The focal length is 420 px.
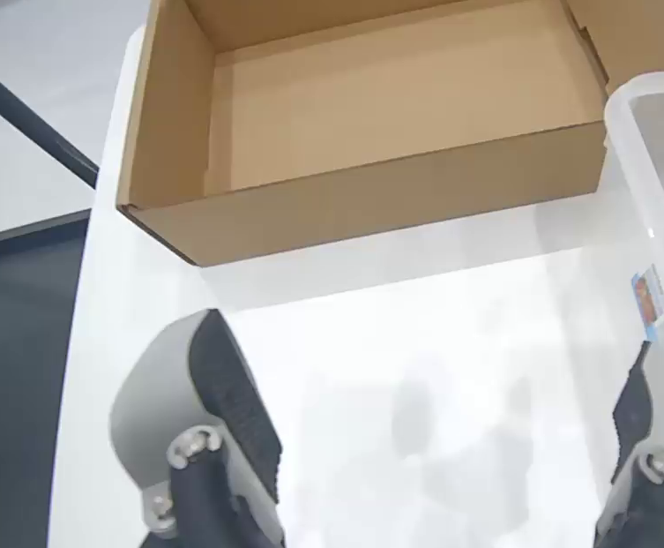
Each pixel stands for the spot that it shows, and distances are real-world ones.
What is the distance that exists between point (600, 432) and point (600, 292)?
78mm

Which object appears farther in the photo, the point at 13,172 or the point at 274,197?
the point at 13,172

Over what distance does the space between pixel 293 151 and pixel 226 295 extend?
0.115m

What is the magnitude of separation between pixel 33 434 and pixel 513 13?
63.2 cm

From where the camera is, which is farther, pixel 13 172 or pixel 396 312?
pixel 13 172

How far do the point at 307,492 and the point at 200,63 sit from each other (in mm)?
311

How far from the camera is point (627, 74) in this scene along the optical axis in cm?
24.7

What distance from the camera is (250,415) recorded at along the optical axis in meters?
0.107

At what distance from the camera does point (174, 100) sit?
30.0 centimetres

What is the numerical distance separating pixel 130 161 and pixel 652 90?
0.823 ft

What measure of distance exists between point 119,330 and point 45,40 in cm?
169.6

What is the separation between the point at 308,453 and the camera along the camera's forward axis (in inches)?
8.62

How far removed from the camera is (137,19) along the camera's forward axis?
1465mm

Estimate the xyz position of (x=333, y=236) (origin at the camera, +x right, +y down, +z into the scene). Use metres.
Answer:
(0.002, -0.022, 0.265)

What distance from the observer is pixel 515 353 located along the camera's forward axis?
211 millimetres

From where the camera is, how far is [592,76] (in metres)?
0.281

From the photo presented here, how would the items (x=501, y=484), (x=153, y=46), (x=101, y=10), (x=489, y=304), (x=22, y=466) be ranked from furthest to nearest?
(x=101, y=10) → (x=22, y=466) → (x=153, y=46) → (x=489, y=304) → (x=501, y=484)

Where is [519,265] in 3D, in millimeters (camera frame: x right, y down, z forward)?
(107, -6, 231)

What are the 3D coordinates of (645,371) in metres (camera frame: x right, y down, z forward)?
(0.076, 0.023, 0.089)

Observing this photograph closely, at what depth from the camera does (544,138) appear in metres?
0.204

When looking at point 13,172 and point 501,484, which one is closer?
point 501,484

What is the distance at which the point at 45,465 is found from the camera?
470 mm

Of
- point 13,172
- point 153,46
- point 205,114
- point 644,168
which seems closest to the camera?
point 644,168
